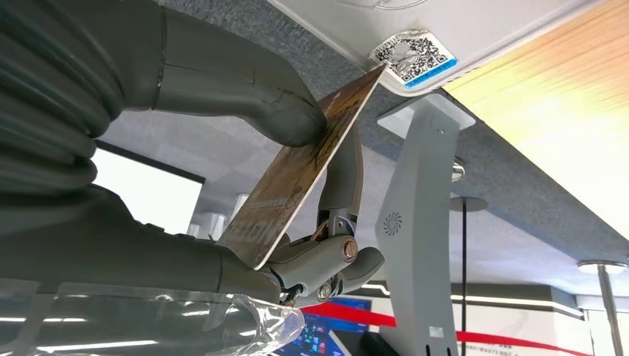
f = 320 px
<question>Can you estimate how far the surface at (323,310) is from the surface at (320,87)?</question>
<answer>0.9 m</answer>
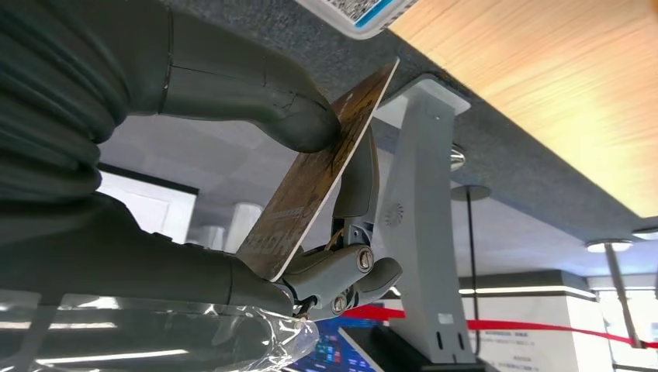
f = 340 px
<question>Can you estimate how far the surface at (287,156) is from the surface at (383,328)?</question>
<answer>1.2 m</answer>
